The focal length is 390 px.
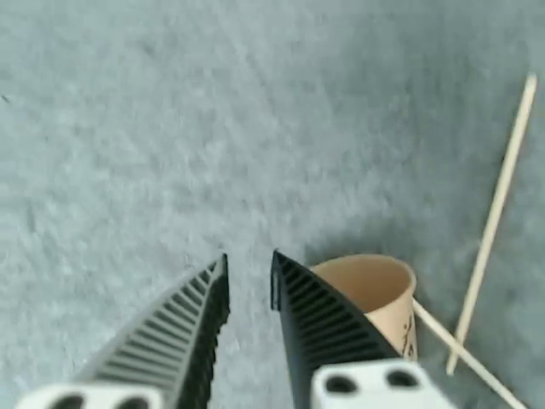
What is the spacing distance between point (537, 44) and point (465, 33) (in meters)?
0.04

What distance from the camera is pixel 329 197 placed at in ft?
0.82

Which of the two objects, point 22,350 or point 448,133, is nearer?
point 448,133

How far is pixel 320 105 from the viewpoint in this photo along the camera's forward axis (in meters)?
0.24

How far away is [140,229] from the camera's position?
27.7 centimetres

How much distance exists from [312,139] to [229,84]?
0.06m

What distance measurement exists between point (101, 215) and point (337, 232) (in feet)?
0.55

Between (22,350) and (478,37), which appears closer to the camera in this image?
(478,37)

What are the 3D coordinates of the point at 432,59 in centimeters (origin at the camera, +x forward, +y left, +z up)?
(22.3, -9.7, 8.0)

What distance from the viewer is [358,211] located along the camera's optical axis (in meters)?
0.25

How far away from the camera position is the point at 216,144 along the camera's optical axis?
255 millimetres

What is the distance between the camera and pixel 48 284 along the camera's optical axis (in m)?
0.30

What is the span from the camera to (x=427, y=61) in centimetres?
22.4

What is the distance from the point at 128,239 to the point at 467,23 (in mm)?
255

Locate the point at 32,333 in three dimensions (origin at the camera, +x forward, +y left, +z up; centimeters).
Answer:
(31.6, 18.8, -10.9)

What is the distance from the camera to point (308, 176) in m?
0.25

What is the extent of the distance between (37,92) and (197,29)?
0.12 metres

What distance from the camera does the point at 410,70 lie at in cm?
22.6

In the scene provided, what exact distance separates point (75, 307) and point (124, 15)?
8.50 inches

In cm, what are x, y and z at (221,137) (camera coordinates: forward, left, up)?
(25.3, 2.7, 4.0)
